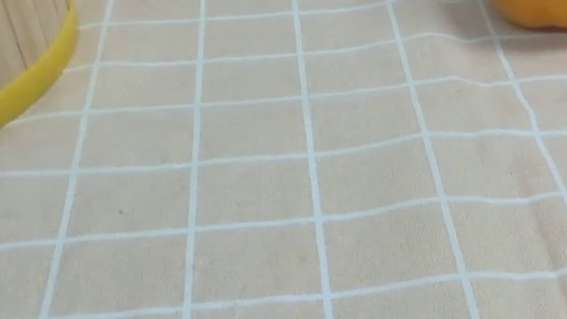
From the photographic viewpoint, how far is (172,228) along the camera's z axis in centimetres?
31.8

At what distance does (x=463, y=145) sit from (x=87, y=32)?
0.202 m

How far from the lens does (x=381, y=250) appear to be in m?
0.300

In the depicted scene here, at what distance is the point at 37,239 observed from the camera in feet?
1.046

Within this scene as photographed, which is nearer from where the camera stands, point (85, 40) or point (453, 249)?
point (453, 249)

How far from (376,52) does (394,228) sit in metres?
0.120

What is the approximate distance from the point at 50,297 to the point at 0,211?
5.4cm

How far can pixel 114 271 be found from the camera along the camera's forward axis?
30.3 centimetres

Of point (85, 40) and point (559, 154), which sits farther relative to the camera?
point (85, 40)

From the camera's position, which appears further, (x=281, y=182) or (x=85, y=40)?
(x=85, y=40)

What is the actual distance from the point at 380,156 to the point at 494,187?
0.048m

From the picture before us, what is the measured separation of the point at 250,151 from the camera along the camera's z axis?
350 mm

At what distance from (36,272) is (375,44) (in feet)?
0.628

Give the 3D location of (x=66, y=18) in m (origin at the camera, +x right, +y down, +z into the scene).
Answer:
(-0.102, -0.066, 0.415)

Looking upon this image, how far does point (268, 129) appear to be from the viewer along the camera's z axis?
0.362 meters

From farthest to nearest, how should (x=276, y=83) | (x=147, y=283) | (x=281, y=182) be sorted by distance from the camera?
1. (x=276, y=83)
2. (x=281, y=182)
3. (x=147, y=283)

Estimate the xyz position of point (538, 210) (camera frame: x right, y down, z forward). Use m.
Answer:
(0.095, 0.019, 0.310)

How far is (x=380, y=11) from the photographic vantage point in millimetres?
431

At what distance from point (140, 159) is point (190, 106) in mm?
40

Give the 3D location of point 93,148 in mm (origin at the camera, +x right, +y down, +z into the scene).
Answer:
(-79, -4, 360)

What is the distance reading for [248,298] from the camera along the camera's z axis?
28.8cm

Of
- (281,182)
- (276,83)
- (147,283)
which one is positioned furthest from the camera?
(276,83)

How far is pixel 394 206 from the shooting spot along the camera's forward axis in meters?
0.317
